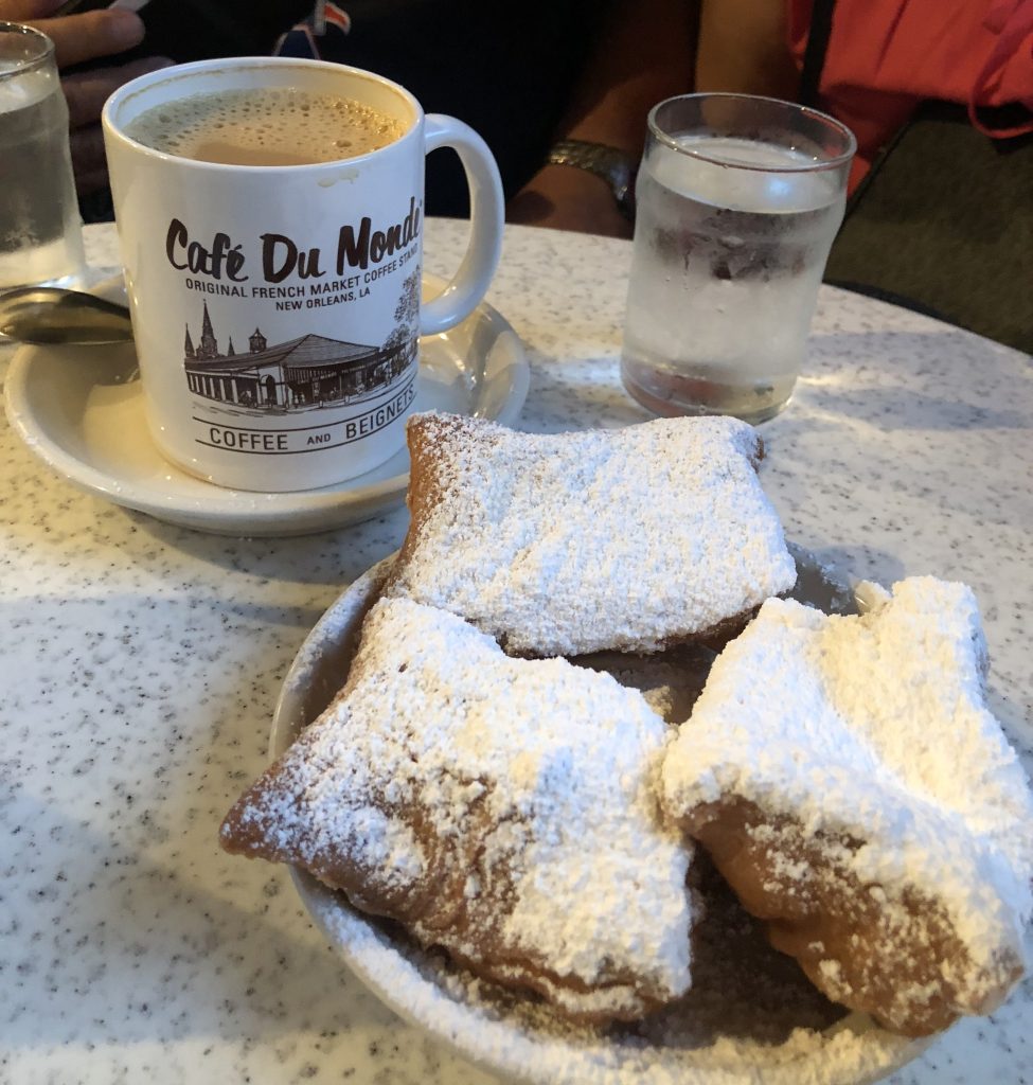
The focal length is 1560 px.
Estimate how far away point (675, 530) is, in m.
0.350
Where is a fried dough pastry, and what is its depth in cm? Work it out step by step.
Location: (488, 814)
Edge pixels: (325, 713), (687, 941)
Span in pixels = √((687 − 325)² + (941 − 713)²) = 428 px
Real span ≈ 8.0 cm
Depth = focal length × real span / span in pixels = 1560 × 8.0 / 428 = 29.2 cm
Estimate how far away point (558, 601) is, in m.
0.336
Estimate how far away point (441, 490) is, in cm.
35.6
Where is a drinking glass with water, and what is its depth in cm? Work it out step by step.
Location: (728, 253)
Edge pixels: (695, 412), (761, 100)
Span in pixels = √((761 − 695)² + (412 − 100)²) = 319 px
Real span ≈ 9.2 cm
Depth = focal length × real span / span in pixels = 1560 × 9.2 / 319 = 45.0 cm
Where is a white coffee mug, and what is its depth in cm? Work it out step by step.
Location: (285, 282)
Edge pixels: (266, 491), (308, 60)
Span in pixels = √((308 − 266)² + (491 − 60)²) = 433 px
Real span ≈ 10.4 cm
Depth = focal length × real span / span in pixels = 1560 × 10.4 / 433 = 37.5 cm
